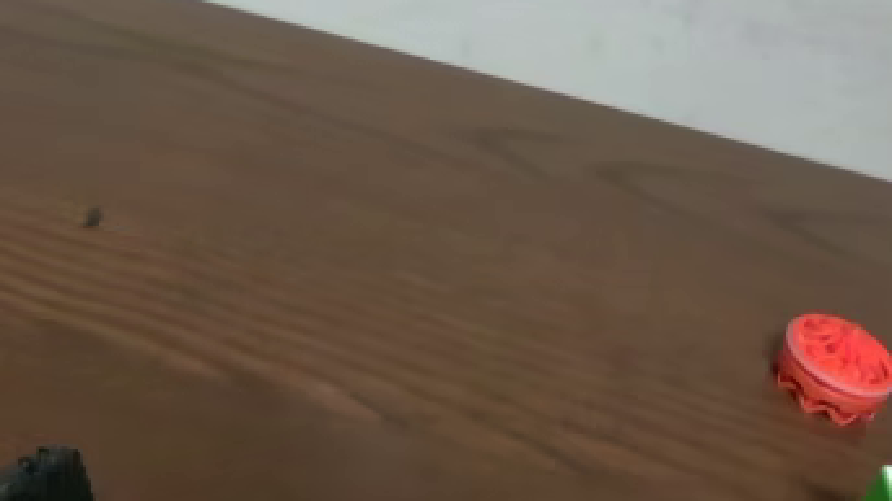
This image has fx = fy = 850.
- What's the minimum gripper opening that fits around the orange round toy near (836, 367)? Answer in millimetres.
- Probably around 50 millimetres.
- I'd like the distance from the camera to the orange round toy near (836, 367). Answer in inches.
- Depth: 14.8 inches.
